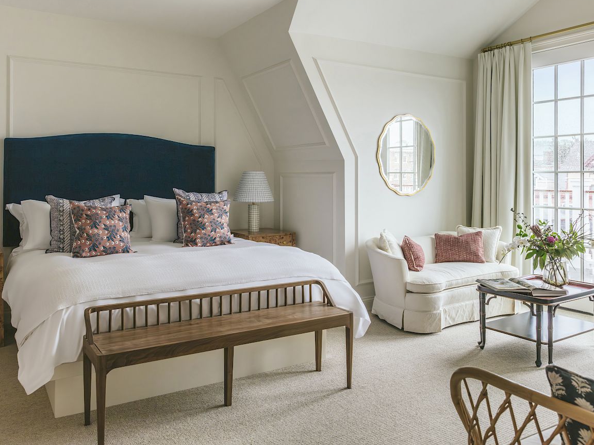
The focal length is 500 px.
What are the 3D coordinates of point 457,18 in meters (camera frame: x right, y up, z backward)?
(1.46, 1.87, -4.60)

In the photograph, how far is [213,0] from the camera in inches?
154

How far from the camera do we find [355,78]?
14.6ft

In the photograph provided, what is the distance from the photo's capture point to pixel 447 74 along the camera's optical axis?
5.13 metres

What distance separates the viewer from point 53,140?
13.4ft

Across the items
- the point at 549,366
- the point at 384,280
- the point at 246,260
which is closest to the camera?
the point at 549,366

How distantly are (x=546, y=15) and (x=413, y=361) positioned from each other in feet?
11.5

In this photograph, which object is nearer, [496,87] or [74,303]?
[74,303]

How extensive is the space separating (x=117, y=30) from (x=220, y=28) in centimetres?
90

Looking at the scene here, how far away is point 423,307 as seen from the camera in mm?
3821

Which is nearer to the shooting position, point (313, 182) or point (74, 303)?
point (74, 303)

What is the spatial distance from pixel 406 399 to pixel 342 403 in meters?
0.35

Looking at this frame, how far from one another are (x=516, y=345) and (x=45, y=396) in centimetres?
308

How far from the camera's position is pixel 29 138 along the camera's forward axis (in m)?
4.01

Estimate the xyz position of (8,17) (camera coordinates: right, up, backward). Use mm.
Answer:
(-2267, 1610, -3922)

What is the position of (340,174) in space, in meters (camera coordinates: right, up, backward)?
(0.38, 0.43, -4.45)

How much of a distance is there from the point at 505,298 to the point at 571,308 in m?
0.72

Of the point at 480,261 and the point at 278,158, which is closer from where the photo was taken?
the point at 480,261

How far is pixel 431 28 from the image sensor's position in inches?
181

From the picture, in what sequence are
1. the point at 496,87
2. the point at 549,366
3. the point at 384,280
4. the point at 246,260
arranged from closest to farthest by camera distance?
1. the point at 549,366
2. the point at 246,260
3. the point at 384,280
4. the point at 496,87

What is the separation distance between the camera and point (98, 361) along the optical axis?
6.85 ft

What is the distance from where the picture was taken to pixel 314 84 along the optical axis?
165 inches

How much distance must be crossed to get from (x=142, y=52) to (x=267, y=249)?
7.72 feet
